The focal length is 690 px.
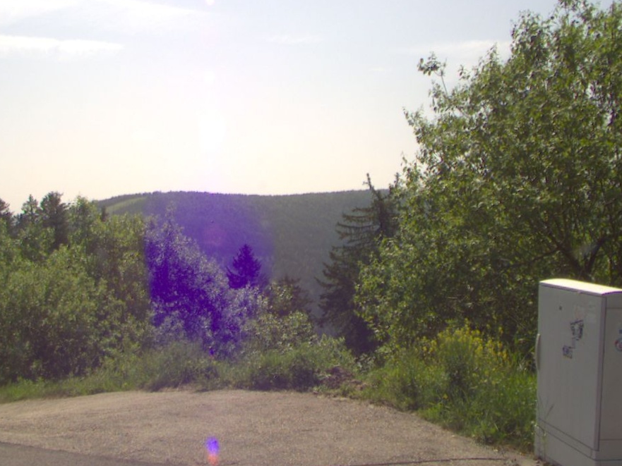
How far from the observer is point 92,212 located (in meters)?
18.3

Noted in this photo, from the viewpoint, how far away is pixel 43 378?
42.1ft

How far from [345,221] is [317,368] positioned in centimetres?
5547

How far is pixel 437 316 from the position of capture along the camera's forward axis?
44.3ft

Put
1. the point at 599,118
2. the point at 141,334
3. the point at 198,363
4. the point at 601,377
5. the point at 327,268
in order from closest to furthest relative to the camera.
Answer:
the point at 601,377, the point at 198,363, the point at 599,118, the point at 141,334, the point at 327,268

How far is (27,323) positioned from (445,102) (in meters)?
10.1

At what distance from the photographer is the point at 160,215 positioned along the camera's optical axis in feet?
63.6

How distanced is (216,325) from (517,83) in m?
10.8

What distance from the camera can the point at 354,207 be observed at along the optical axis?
62.4 meters

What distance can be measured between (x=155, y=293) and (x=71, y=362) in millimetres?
3761

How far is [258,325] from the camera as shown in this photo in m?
19.0

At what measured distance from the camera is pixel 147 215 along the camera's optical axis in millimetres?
19130

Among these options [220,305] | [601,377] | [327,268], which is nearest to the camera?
[601,377]

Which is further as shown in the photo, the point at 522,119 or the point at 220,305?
the point at 220,305

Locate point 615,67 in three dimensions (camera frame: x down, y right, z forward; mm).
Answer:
(-2143, 4026, 10147)

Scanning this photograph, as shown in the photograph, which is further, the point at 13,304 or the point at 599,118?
the point at 13,304

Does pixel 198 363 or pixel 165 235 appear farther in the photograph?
pixel 165 235

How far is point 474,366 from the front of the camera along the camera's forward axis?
720 centimetres

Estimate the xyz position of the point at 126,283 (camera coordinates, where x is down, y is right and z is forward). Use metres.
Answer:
(1.26, -4.85, 17.66)

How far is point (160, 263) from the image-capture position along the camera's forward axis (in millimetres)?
17841

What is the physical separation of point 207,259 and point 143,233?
75.4 inches

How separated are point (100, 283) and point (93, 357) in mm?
3215

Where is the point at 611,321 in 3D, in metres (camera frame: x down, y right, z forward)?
(0.56, 1.95, 4.92)
